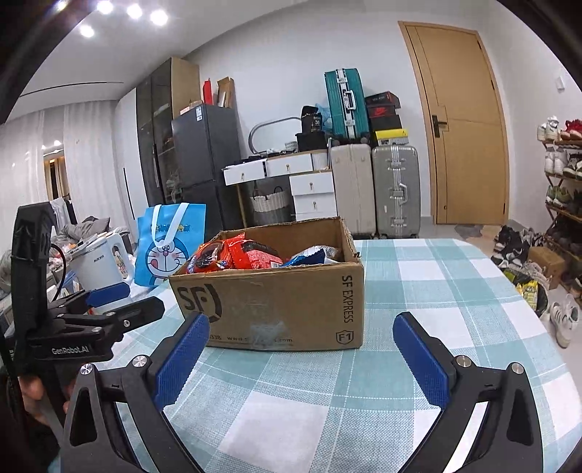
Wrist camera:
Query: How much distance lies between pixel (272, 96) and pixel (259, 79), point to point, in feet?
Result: 0.9 ft
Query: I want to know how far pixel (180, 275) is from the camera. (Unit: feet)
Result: 0.7 ft
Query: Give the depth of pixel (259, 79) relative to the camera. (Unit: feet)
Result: 6.1 ft
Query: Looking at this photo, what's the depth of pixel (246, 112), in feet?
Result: 6.7 ft
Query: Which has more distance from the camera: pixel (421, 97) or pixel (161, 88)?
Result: Pixel (161, 88)
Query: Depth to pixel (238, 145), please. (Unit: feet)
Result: 7.2 ft
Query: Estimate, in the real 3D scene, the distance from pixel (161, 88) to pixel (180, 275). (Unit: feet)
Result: 10.1 ft
